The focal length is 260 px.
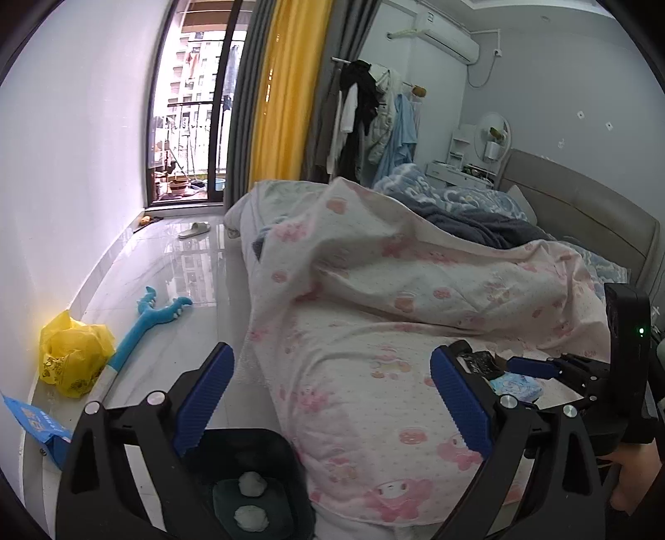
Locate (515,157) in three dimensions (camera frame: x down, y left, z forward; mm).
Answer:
(-1021, -1600, 1614)

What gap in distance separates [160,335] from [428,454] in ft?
3.119

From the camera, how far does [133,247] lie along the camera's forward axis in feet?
4.278

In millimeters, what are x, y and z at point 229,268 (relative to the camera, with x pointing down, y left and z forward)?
(-33, 526, 1264)

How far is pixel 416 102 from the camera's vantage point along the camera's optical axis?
1.757m

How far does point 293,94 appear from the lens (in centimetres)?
153.7

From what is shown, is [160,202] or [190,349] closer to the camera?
[190,349]

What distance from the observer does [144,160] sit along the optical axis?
1.540 metres

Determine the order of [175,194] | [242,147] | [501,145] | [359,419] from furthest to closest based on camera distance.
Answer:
[175,194] > [501,145] > [242,147] > [359,419]

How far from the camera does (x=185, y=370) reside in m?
0.698

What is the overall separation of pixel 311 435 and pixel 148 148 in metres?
2.289

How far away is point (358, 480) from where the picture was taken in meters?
0.197

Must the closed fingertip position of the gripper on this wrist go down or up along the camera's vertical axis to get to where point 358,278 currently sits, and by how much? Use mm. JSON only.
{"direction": "up", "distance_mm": 30}

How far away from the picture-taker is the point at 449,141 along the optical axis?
2.268 metres

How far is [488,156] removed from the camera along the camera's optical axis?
5.870 feet

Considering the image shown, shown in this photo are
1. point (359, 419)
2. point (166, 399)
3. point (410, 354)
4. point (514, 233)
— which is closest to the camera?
point (166, 399)

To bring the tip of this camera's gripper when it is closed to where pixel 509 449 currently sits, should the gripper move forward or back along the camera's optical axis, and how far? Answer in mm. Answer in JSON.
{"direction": "back", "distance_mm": 85}

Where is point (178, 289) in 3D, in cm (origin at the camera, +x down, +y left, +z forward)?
(6.5, 71.2, 104.5)

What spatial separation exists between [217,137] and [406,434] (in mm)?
2260

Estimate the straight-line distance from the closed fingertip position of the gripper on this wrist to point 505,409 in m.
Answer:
0.091

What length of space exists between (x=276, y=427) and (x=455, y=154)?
280.2 centimetres

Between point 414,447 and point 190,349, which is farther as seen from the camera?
point 190,349

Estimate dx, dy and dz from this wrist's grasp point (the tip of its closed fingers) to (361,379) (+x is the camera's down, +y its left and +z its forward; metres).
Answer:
(0.090, -0.038, 0.157)

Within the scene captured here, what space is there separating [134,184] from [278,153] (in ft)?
3.806

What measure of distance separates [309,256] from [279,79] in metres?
1.758

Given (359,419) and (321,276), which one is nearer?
(359,419)

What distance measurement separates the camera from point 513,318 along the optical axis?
358 mm
